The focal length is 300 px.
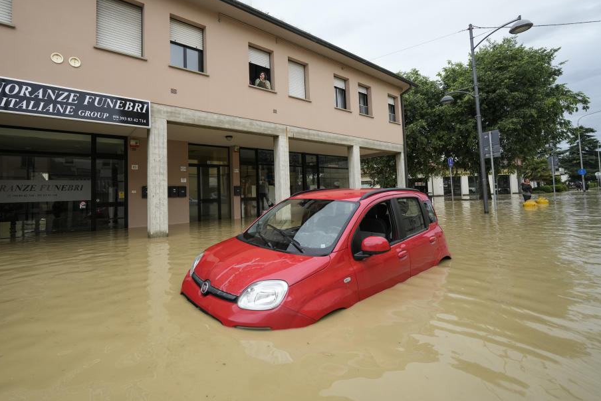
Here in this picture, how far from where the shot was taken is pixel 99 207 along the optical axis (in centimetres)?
1008

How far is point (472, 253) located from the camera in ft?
18.0

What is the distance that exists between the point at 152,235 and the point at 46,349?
6257mm

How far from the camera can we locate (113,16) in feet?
26.6

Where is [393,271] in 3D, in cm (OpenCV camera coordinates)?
(106, 81, 347)

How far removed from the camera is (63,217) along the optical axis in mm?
9470

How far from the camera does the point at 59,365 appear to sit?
202 centimetres

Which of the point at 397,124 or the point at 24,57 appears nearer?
the point at 24,57

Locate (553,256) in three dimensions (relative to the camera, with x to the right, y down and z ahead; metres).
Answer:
(4.18, 0.93, 5.10)

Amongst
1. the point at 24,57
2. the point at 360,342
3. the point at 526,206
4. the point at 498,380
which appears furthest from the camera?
the point at 526,206

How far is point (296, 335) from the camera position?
236 cm

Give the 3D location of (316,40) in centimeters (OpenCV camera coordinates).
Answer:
(61, -610, 1175)

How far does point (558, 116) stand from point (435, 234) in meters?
20.8

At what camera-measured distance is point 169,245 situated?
22.6 feet

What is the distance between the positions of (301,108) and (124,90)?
20.2 ft

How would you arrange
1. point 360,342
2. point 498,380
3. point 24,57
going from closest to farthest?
point 498,380 < point 360,342 < point 24,57

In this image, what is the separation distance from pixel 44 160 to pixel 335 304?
34.9 feet

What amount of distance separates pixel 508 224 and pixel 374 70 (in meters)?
9.03

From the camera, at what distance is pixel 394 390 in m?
1.76

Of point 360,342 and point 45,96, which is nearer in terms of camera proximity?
point 360,342

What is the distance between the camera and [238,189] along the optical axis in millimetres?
13753

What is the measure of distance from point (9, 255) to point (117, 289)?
4115mm

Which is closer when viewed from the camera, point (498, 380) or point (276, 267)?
point (498, 380)
